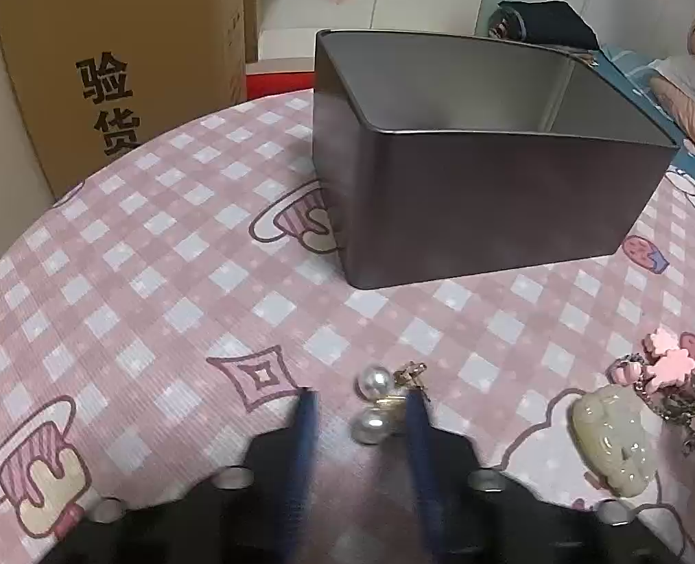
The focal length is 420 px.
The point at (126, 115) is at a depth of 70.0 cm.
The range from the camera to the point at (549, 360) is 14.7 cm.
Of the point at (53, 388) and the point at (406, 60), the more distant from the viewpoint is the point at (406, 60).
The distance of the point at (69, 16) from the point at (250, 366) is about 76.6 cm.
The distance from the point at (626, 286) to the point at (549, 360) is 7.0 cm.
